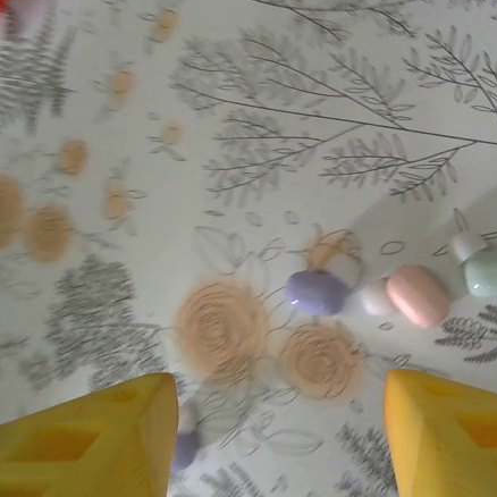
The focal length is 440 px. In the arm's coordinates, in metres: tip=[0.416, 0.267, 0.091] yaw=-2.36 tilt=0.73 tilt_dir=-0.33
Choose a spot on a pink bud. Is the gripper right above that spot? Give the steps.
Pink bud: pixel (418, 295)
Going straight down, the gripper lands at: (352, 360)
Offset right in the image ≈ 0.025 m
Offset up in the image ≈ 0.022 m
Image right, in the arm's axes = (cos(yaw), sin(yaw)) = (cos(-2.36), sin(-2.36)) = (-0.710, -0.704)
Image up, in the arm's axes = (-sin(yaw), cos(yaw)) = (0.704, -0.710)
Move = offset right × image right + offset up × image up = 0.025 × (-0.710, -0.704) + 0.022 × (0.704, -0.710) = (-0.002, -0.033) m
Goal = tip + move = (0.416, 0.267) + (-0.002, -0.033) = (0.414, 0.234) m
Length of the move = √((-0.002)² + (-0.033)²) = 0.033 m
Lined up (within 0.02 m)? 0.033 ≥ 0.02, so no
